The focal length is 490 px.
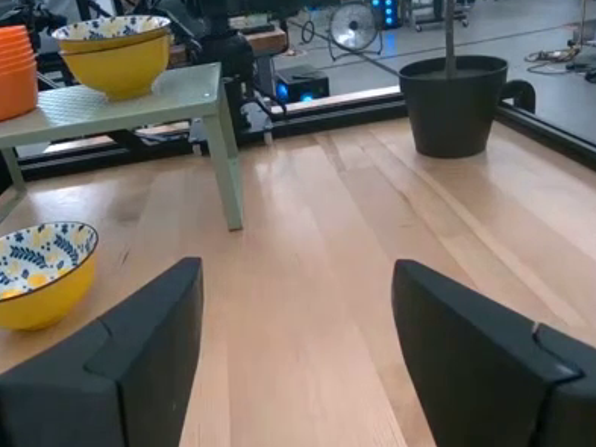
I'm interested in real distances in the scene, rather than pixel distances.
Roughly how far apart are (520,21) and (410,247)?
4.246 m

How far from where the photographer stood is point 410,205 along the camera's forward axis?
56.1 centimetres

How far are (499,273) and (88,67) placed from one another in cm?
45.5

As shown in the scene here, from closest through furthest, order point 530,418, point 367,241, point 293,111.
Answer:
point 530,418, point 367,241, point 293,111

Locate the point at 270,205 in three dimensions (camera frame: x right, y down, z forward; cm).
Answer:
(-3.5, -2.3, 60.0)

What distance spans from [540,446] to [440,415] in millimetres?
26

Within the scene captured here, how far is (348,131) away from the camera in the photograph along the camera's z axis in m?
0.826

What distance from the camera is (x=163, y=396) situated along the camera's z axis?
7.4 cm

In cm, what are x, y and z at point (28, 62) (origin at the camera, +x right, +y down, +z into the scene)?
(-30.7, -18.3, 52.2)

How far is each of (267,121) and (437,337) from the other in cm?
77.8

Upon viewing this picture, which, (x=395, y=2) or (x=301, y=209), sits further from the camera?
(x=395, y=2)

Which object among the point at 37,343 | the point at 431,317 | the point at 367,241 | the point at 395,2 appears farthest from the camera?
the point at 395,2

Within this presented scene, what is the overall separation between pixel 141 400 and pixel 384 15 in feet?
14.379

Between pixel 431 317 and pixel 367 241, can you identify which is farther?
pixel 367 241

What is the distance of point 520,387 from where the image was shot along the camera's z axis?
67 millimetres

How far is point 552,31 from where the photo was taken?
3.815m

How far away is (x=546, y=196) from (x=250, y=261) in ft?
1.067

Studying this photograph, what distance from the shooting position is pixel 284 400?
330 mm

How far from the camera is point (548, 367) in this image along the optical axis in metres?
0.066

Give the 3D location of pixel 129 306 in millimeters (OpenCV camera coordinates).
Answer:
(-27, 13, 77)

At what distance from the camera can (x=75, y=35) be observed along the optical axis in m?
0.540

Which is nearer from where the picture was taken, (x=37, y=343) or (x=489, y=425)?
(x=489, y=425)

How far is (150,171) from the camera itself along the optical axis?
0.765 meters
